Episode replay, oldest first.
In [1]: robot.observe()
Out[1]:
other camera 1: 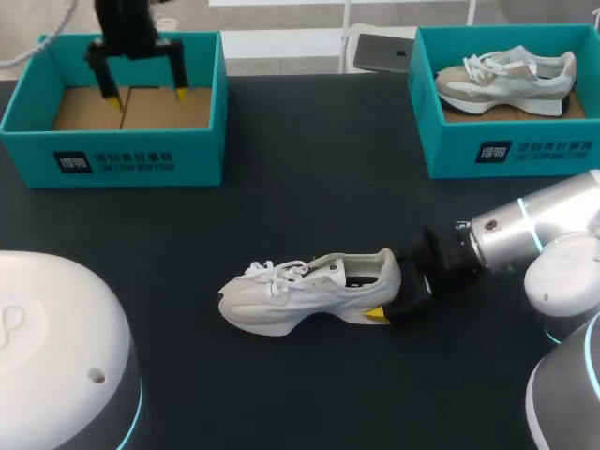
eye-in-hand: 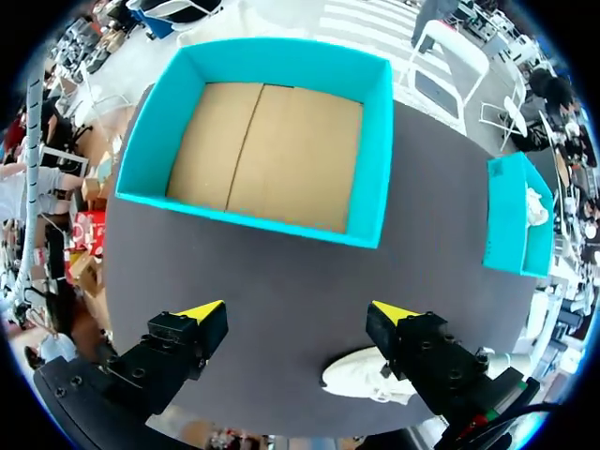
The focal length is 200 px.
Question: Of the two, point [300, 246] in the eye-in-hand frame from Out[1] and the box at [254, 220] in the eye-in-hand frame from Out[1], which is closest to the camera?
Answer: the box at [254, 220] in the eye-in-hand frame from Out[1]

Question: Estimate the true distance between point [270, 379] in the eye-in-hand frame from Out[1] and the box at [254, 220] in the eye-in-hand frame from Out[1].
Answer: 37.4 centimeters

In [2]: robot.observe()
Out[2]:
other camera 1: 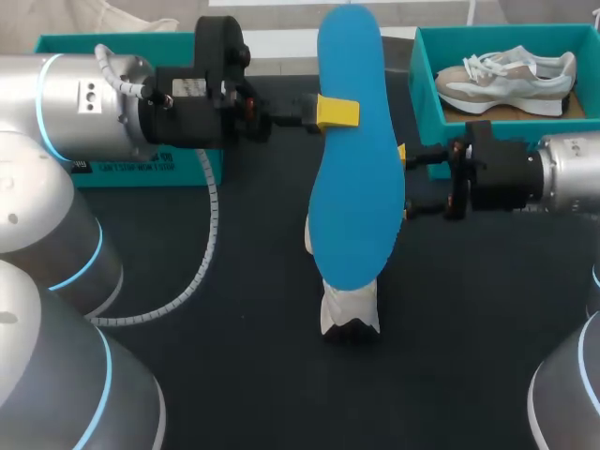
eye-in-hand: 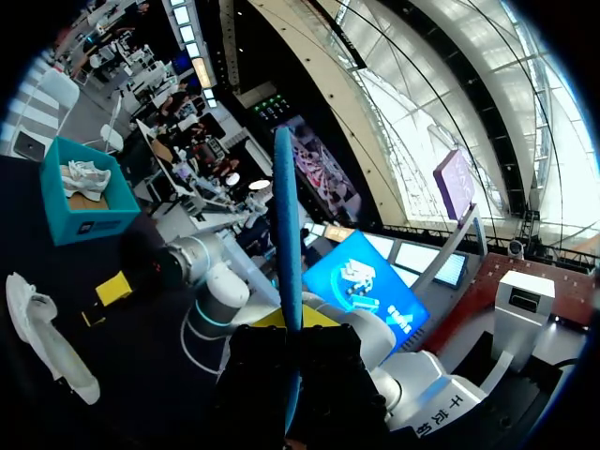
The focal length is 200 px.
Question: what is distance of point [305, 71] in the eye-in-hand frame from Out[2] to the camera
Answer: 430.7 centimeters

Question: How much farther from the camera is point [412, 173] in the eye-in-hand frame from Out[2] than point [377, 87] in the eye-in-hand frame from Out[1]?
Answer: 418.0 centimeters

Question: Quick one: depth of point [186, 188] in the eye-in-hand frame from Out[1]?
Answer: 33.3 centimeters

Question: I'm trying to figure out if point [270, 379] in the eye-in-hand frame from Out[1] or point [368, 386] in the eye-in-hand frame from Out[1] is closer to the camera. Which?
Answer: point [368, 386] in the eye-in-hand frame from Out[1]

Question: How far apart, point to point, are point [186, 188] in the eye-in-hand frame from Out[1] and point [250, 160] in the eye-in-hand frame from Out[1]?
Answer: 13.9 centimeters

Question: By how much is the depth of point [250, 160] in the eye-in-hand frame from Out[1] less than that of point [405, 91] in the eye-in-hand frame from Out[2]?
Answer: 289.1 centimeters

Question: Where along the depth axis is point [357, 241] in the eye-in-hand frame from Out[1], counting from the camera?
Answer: 20.3 centimeters

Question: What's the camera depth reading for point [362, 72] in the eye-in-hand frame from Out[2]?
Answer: 369.0 centimeters

